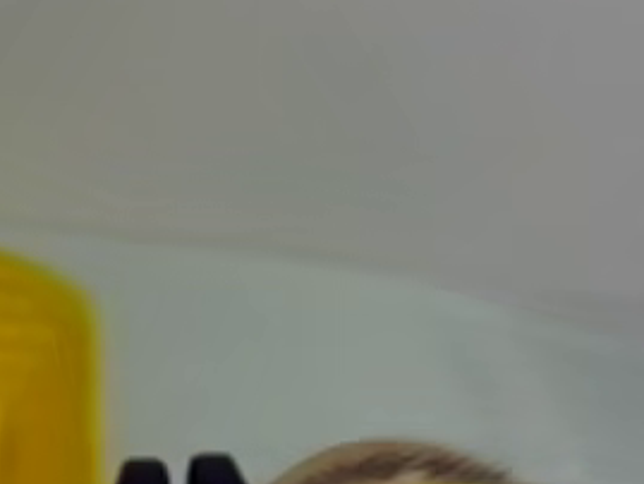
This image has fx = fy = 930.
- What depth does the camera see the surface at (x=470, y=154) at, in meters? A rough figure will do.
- Around 0.82 meters
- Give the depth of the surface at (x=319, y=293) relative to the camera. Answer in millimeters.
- Around 829 millimeters
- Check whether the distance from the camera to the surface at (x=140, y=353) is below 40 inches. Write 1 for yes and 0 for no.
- 1
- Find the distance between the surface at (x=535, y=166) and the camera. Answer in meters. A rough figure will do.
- Around 0.86 meters
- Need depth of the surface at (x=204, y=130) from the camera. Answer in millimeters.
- Around 731 millimeters
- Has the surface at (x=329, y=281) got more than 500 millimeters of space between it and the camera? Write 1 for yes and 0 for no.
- 1
